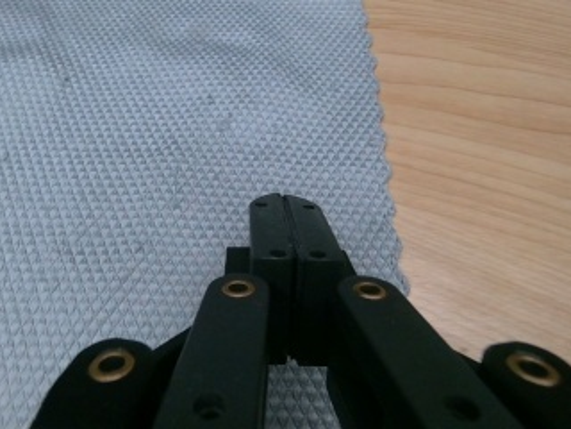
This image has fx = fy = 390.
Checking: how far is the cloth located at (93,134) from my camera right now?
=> about 14.9 centimeters
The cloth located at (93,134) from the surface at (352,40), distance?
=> about 12.4 centimeters
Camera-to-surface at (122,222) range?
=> about 13.2 centimeters
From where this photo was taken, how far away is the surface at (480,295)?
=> about 12.8 centimeters
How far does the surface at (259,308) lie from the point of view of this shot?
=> about 6.5 centimeters
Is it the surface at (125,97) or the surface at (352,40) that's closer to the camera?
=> the surface at (125,97)
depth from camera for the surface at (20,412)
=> about 10.3 centimeters
